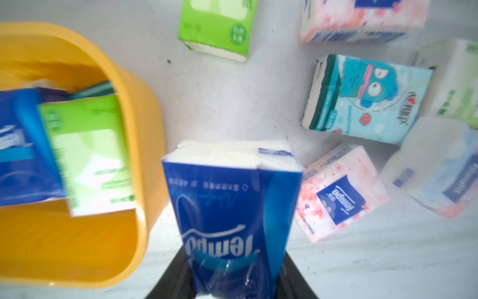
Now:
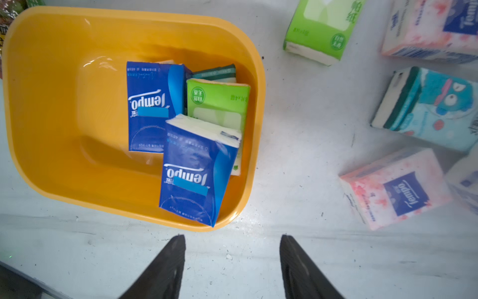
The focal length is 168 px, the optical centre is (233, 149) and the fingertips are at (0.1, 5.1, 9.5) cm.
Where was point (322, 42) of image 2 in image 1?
[219, 37]
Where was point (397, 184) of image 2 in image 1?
[330, 191]
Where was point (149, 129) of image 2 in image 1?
[11, 177]
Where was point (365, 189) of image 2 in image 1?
[298, 201]
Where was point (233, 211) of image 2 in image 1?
[130, 262]
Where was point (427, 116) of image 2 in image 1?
[352, 111]
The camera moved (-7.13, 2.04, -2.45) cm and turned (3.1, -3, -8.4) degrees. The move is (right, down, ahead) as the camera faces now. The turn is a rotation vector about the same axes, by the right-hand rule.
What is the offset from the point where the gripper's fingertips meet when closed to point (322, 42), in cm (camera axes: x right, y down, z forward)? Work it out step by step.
Same point in image 1: (219, 37)
Lens distortion: small
Corrected for the turn = (219, 37) rotated by (-3.1, 3, 8.4) degrees = (243, 50)
Disparity in x = 243 - 322 = -79 px
Pixels from centre = 243 - 233 = 10 px
Depth = (focal length * move right - pixels from centre * move ahead) / disparity = (168 * (-7.13) - 10 * (-2.45)) / (-79) = (-1197.84 - (-24.5)) / (-79) = -1173.34 / (-79) = 14.9 cm
Right of the camera ≈ 7.9 cm
Down from the camera ≈ -8.9 cm
Offset = (right, down, depth) - fingertips = (7.9, -8.9, 14.9) - (0.1, 5.1, 9.5) = (7.8, -14.0, 5.4) cm
Between the fingers? no
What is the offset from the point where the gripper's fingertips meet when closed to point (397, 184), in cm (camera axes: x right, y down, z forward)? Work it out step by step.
Same point in image 1: (330, 191)
Lens distortion: small
Corrected for the turn = (330, 191) rotated by (-3.1, 3, 8.4) degrees = (336, 217)
Disparity in x = 336 - 397 = -61 px
Pixels from centre = 336 - 233 = 103 px
Depth = (focal length * move right - pixels from centre * move ahead) / disparity = (168 * (-7.13) - 103 * (-2.45)) / (-61) = (-1197.84 - (-252.35)) / (-61) = -945.49 / (-61) = 15.5 cm
Right of the camera ≈ 15.2 cm
Down from the camera ≈ 3.0 cm
Offset = (right, down, depth) - fingertips = (15.2, 3.0, 15.5) - (0.1, 5.1, 9.5) = (15.1, -2.1, 6.0) cm
Between the fingers? no
